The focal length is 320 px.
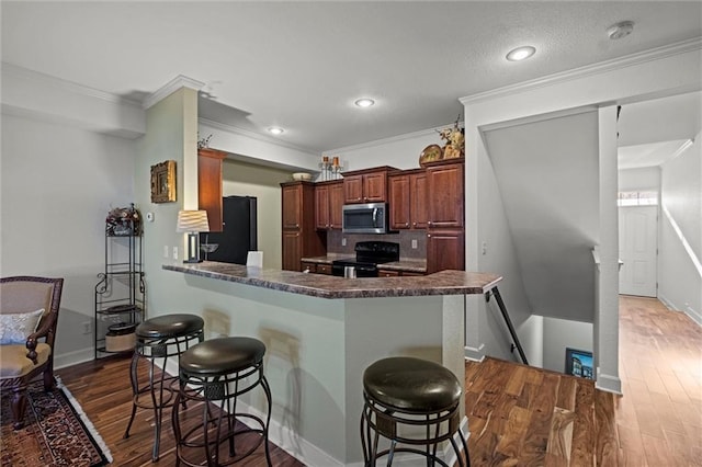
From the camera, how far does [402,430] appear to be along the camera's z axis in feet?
5.87

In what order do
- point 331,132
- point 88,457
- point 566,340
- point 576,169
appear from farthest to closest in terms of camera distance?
point 566,340 → point 331,132 → point 576,169 → point 88,457

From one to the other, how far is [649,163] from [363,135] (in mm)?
5835

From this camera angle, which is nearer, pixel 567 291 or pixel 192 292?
pixel 192 292

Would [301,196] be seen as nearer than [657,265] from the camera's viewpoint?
Yes

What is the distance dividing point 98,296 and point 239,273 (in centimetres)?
241

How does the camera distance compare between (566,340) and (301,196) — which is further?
(566,340)

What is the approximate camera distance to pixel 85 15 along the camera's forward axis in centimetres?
207

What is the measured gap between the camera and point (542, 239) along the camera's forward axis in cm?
421

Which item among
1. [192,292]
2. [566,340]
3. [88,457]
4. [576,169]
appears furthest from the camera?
[566,340]

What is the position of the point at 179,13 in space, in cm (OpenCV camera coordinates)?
(-108, -138, 204)

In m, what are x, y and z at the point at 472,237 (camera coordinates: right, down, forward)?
(1.27, 0.04, 3.38)

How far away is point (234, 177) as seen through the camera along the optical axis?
15.9ft

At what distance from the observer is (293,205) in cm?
540

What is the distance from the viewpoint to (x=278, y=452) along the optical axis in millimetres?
2002

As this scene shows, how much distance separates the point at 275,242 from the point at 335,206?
4.01ft

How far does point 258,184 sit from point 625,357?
5.26 m

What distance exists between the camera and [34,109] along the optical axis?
9.27 ft

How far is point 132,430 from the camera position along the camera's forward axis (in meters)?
2.22

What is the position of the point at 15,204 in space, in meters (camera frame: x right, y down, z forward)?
(-3.12, -0.27, 3.02)

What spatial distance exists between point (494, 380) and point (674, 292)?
5.22 m

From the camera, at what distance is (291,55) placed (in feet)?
8.28

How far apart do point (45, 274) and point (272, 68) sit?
3003 millimetres
